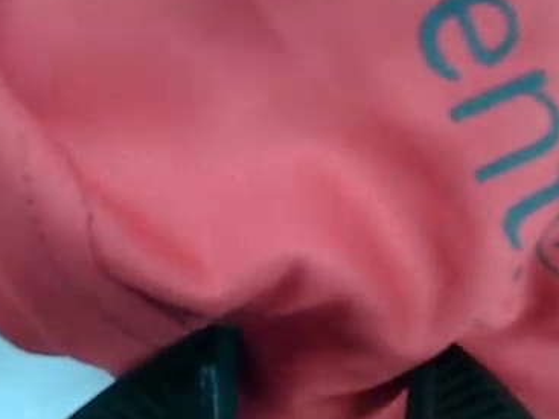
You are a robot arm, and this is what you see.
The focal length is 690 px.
Range to the spot at [284, 108]? I need it in m. Reply in plain English. Its depth is about 0.110 meters.
The spot at [486, 395] and the spot at [229, 384]: distance? I need it in m. Reply in plain English. Looks like 0.043 meters.
Estimate the true distance between the spot at [491, 378] and the spot at [210, 326]. I need it in m. Reply in plain English. About 0.048 meters apart.
is the spot at [258, 349] further away than 0.07 meters from cam
Reply YES or NO. YES
